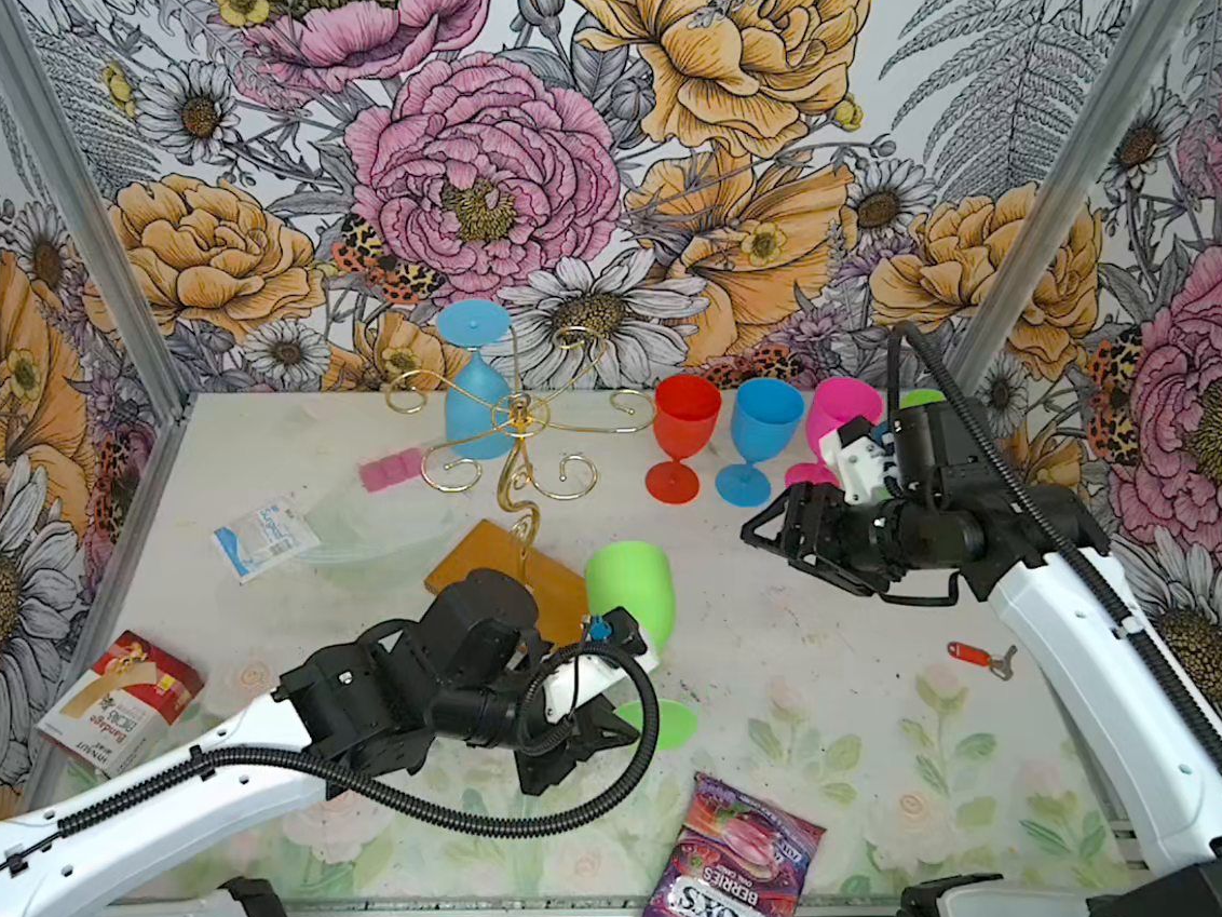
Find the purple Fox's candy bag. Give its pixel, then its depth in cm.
(729, 887), 78.6 cm
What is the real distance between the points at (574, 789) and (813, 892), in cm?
25.3
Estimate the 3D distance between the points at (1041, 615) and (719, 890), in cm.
43.8
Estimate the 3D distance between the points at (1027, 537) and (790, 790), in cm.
46.3
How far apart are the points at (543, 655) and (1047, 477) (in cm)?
80.4
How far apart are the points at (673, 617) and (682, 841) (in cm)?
25.1
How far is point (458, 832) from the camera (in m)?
0.448
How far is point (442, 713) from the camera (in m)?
0.564
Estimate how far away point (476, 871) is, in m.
0.822
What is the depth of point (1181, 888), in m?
0.404
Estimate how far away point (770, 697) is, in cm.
94.2
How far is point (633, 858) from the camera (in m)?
0.827
